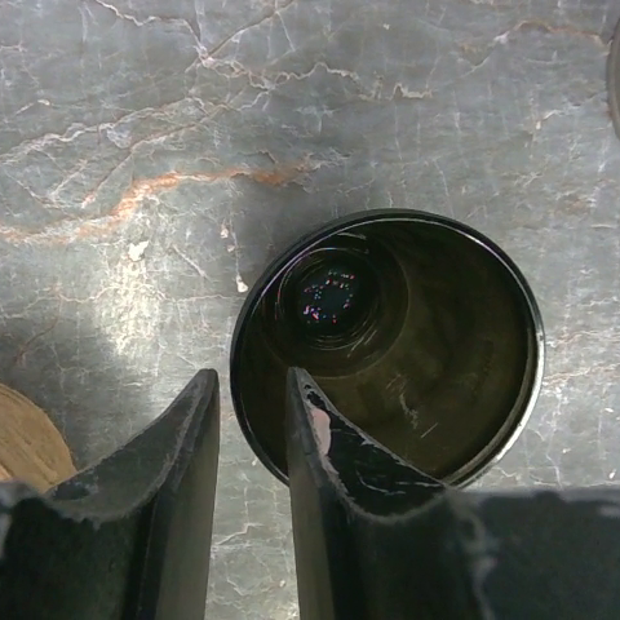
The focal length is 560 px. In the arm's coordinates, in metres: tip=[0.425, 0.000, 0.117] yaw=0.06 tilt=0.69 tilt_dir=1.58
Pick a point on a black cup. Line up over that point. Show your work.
Black cup: pixel (392, 306)
Spot straight below the gripper: (242, 308)
Offset right in the picture ~ 0.057 m
Offset up in the picture ~ 0.008 m
Picture right, in the arm's axes = (cos(yaw), sin(yaw)) = (cos(0.06), sin(0.06)) = (0.998, 0.060)
Picture up, in the arm's axes = (-sin(yaw), cos(yaw)) = (-0.060, 0.998)
Move = offset right * picture right + offset up * picture up = 0.057 * (0.998, 0.060) + 0.008 * (-0.060, 0.998) = (0.056, 0.011) m
New position = tip + move = (0.425, 0.000) + (0.056, 0.011) = (0.481, 0.011) m
Length of the move = sqrt(0.056**2 + 0.011**2) = 0.057 m
Already lined up (within 0.02 m)? 0.057 >= 0.02, so no
